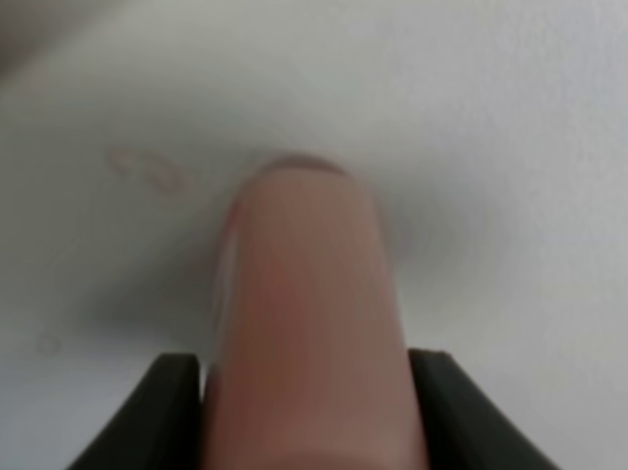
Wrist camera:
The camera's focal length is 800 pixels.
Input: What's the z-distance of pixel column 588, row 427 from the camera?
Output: Pixel column 588, row 427 appears at a camera distance of 177 millimetres.
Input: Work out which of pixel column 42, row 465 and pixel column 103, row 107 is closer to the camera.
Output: In the depth comparison of pixel column 42, row 465 and pixel column 103, row 107, the closer one is pixel column 103, row 107.
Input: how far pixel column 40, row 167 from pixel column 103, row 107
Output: The actual distance between pixel column 40, row 167 and pixel column 103, row 107 is close to 20 millimetres.
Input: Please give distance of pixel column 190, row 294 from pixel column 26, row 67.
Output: Pixel column 190, row 294 and pixel column 26, row 67 sit about 57 millimetres from each other.
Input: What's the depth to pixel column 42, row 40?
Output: From the viewpoint of this photo, pixel column 42, row 40 is 152 millimetres away.
